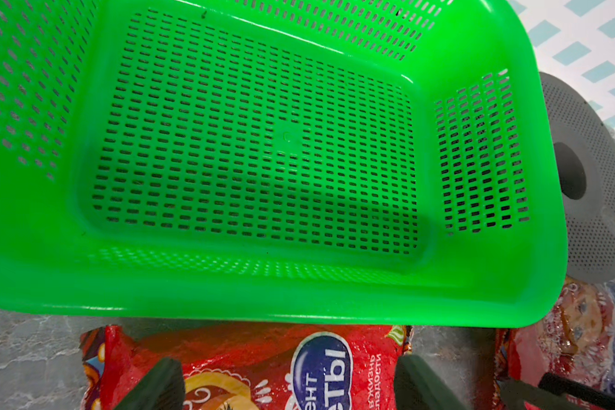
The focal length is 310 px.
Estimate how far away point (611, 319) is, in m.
0.293
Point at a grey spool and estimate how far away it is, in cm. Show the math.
Position in the image: (596, 190)
Opposite edges: (581, 96), (606, 280)
Apparent span = √((606 - 581)² + (280 - 96)²) = 186 px
True span ≈ 18.2 cm
Depth = focal length × true span / apparent span = 310 × 18.2 / 186 = 30.3 cm
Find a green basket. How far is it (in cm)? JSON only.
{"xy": [220, 126], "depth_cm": 25.3}
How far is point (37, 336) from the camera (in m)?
0.187
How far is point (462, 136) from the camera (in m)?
0.292
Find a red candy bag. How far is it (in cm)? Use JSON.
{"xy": [290, 406], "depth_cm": 18.2}
